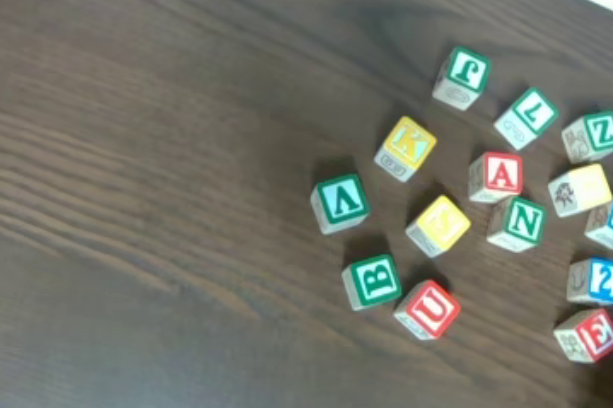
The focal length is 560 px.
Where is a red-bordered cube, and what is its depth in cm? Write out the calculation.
Position in the image: (429, 308)
Endpoints: (408, 293), (447, 327)
Apparent size = √((447 − 408)² + (327 − 293)²) = 52 px
Actual size ≈ 3.5 cm
Distance from the camera = focal length × actual size ÷ apparent size = 560 × 3.5 ÷ 52 = 37.7 cm
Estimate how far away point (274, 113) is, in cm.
41.0
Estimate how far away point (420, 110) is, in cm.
43.4
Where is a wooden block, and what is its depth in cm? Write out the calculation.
Position in the image: (410, 142)
Endpoints: (389, 171), (422, 127)
Apparent size = √((422 − 389)² + (171 − 127)²) = 55 px
Actual size ≈ 3.9 cm
Distance from the camera = focal length × actual size ÷ apparent size = 560 × 3.9 ÷ 55 = 39.7 cm
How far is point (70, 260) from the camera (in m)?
0.366
